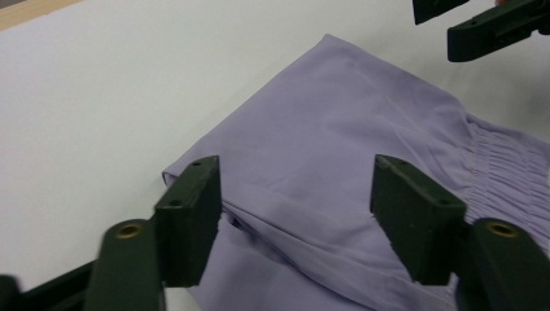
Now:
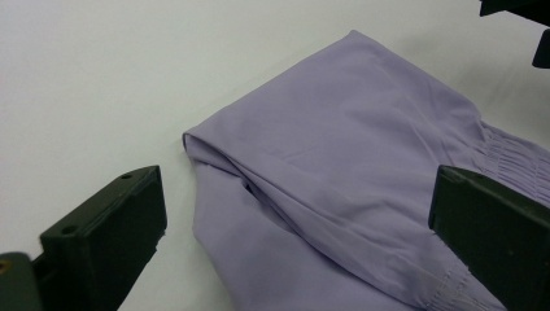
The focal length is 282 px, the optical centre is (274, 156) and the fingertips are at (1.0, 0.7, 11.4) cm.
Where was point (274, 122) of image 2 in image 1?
[255, 147]
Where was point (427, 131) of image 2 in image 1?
[412, 136]
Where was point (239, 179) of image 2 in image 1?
[225, 215]
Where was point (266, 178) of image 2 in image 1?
[251, 212]
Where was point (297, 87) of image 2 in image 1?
[275, 105]
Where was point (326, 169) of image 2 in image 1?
[312, 192]
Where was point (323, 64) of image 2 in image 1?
[300, 76]
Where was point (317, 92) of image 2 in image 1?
[296, 108]
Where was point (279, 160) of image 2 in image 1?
[263, 188]
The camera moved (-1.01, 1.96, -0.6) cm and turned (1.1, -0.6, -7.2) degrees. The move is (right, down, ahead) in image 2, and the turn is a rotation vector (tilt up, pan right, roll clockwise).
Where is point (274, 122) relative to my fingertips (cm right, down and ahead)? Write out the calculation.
Match in image 1: (255, 147)
Lens distortion: small
Corrected for the turn = (255, 147) rotated by (-1.1, 0.6, 7.2) degrees = (259, 150)
Disparity in y = 150 - 122 = 28 px
Pixels from centre = 150 - 156 = -6 px
Depth = (focal length * move down - pixels from centre * move ahead) / disparity = (282 * 1.96 - (-6) * (-0.6)) / 28 = (552.72 - 3.6) / 28 = 549.12 / 28 = 19.6 cm
Right of the camera = (x - centre x) * depth / focal length = (274 - 274) * 19.6 / 282 = 0.0 cm
Down from the camera = (y - centre y) * depth / focal length = (122 - 156) * 19.6 / 282 = -2.4 cm
From the fingertips = (right, down, depth) - fingertips = (0.0, -2.4, 19.6) - (1.0, 0.7, 11.4) = (-1.0, -3.1, 8.2) cm
Would closing now pinch that exact spot? no
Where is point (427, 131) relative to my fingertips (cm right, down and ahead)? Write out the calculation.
Match in image 1: (412, 136)
Lens distortion: small
Corrected for the turn = (412, 136) rotated by (-1.1, 0.6, 7.2) degrees = (417, 159)
Disparity in y = 159 - 131 = 28 px
Pixels from centre = 159 - 156 = 3 px
Depth = (focal length * move down - pixels from centre * move ahead) / disparity = (282 * 1.96 - 3 * (-0.6)) / 28 = (552.72 - (-1.8)) / 28 = 554.52 / 28 = 19.8 cm
Right of the camera = (x - centre x) * depth / focal length = (427 - 274) * 19.8 / 282 = 10.7 cm
Down from the camera = (y - centre y) * depth / focal length = (131 - 156) * 19.8 / 282 = -1.8 cm
From the fingertips = (right, down, depth) - fingertips = (10.7, -1.8, 19.8) - (1.0, 0.7, 11.4) = (9.7, -2.5, 8.4) cm
Would closing now pinch that exact spot? no
